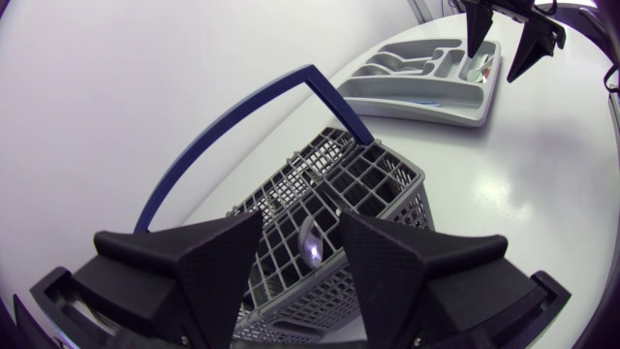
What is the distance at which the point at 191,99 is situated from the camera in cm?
61.8

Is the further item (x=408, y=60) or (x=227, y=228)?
(x=408, y=60)

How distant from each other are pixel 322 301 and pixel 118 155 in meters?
0.739

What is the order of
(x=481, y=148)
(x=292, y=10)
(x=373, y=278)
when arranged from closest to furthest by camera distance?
(x=373, y=278) → (x=481, y=148) → (x=292, y=10)

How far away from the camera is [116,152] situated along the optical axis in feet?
1.745

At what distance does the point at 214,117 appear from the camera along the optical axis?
667 mm

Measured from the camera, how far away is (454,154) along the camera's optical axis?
247 millimetres

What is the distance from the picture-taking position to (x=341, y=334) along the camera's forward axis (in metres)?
0.175

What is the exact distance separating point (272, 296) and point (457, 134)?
0.314 meters

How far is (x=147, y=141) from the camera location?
1.901 ft

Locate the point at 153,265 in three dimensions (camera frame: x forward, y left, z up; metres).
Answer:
(0.037, 0.033, -0.024)

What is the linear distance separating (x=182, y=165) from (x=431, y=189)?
269mm

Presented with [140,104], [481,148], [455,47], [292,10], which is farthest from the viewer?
[292,10]

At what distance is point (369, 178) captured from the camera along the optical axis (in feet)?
0.539

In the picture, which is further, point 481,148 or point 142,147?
point 142,147

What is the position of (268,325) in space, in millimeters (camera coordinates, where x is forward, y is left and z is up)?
(134, 25, -131)

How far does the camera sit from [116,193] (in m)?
0.553

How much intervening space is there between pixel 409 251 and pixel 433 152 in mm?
286

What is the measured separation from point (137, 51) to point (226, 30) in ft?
1.014

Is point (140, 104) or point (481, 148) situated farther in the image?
point (140, 104)

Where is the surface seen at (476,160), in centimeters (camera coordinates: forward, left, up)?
(21.7, -22.6, -0.3)

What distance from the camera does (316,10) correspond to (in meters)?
0.717

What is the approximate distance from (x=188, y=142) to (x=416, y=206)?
67.8 centimetres
